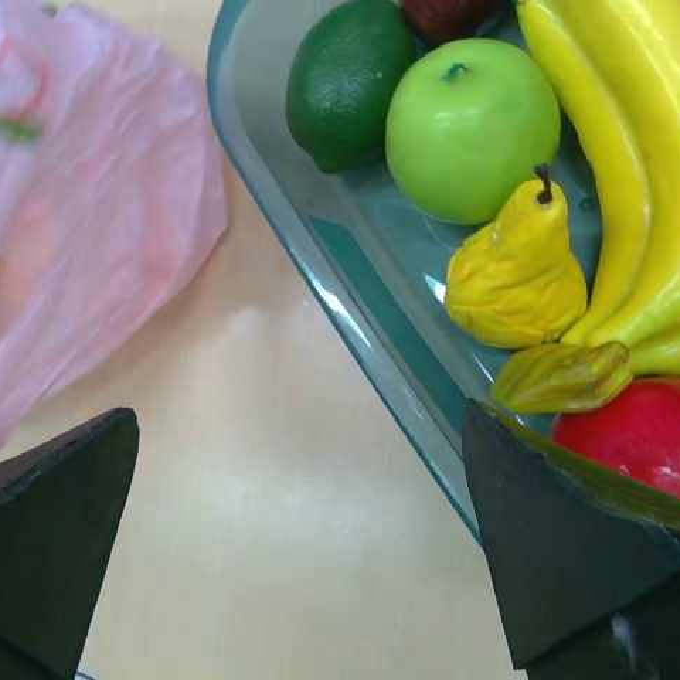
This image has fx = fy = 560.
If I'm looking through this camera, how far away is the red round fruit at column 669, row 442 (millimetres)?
202 mm
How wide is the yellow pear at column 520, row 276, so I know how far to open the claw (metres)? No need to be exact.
0.06 m
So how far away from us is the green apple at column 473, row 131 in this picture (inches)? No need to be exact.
9 in
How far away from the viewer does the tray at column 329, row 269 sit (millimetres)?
249 mm
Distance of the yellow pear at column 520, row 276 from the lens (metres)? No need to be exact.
0.23 m
